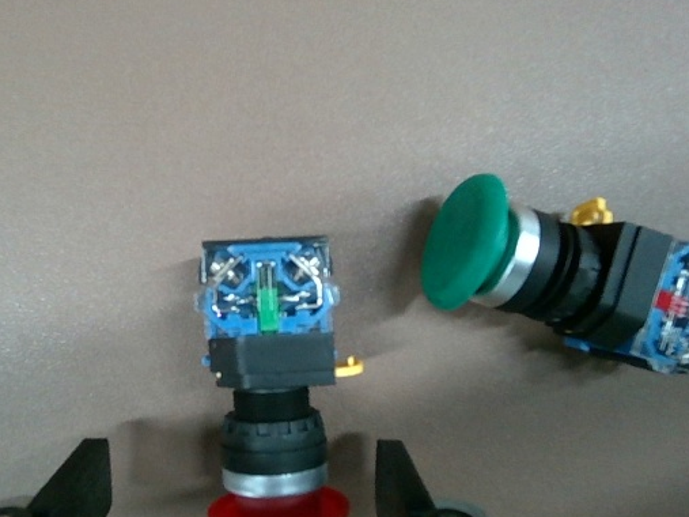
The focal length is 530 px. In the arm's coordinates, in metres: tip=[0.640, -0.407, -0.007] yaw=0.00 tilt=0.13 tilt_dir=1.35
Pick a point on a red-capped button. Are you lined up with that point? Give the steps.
Red-capped button: at (269, 411)
Going straight down, the gripper lands at: (243, 478)
Gap right in the picture ≈ 0.008 m
Gap up in the picture ≈ 0.027 m
Picture right, in the arm's axes = (cos(yaw), sin(yaw)) = (cos(0.00), sin(0.00)) = (1.000, 0.000)
Picture up, in the arm's axes = (-sin(yaw), cos(yaw)) = (0.000, 1.000)
Move = gap right * picture right + gap up * picture up = 0.008 * (1.000, 0.000) + 0.027 * (0.000, 1.000) = (0.008, 0.027) m
Target = tip + move = (0.640, -0.407) + (0.008, 0.027) = (0.648, -0.380) m
Length of the move = sqrt(0.008^2 + 0.027^2) = 0.028 m
Lined up (within 0.02 m)? 0.028 >= 0.02, so no
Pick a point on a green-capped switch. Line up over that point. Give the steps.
Green-capped switch: at (544, 267)
Going straight down, the gripper lands at: (243, 478)
Gap right in the picture ≈ 0.078 m
Gap up in the picture ≈ 0.063 m
Picture right, in the arm's axes = (cos(yaw), sin(yaw)) = (cos(0.00), sin(0.00)) = (1.000, 0.000)
Picture up, in the arm's axes = (-sin(yaw), cos(yaw)) = (0.000, 1.000)
Move = gap right * picture right + gap up * picture up = 0.078 * (1.000, 0.000) + 0.063 * (0.000, 1.000) = (0.078, 0.063) m
Target = tip + move = (0.640, -0.407) + (0.078, 0.063) = (0.718, -0.344) m
Length of the move = sqrt(0.078^2 + 0.063^2) = 0.100 m
Lined up to begin with (within 0.02 m)? 0.100 >= 0.02, so no
